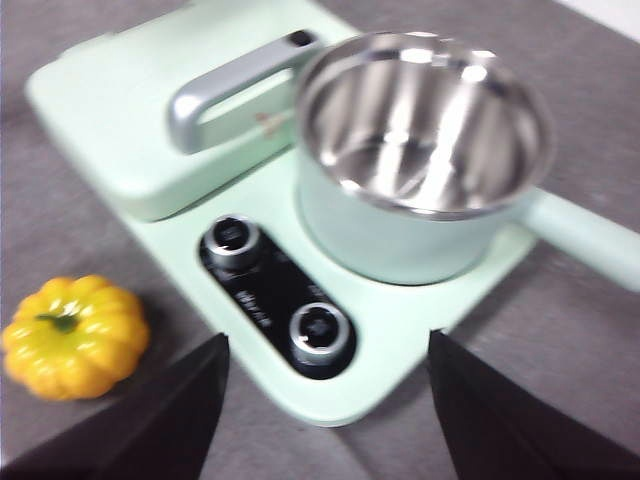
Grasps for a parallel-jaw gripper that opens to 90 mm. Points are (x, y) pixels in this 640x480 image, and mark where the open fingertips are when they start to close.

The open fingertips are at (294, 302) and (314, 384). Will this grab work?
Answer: Yes

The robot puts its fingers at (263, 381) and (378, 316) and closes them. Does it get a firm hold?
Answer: No

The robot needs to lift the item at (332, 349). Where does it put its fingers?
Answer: [[275, 333], [362, 346]]

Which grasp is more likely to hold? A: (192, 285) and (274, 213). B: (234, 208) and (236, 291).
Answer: B

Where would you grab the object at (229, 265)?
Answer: [[230, 206], [239, 293]]

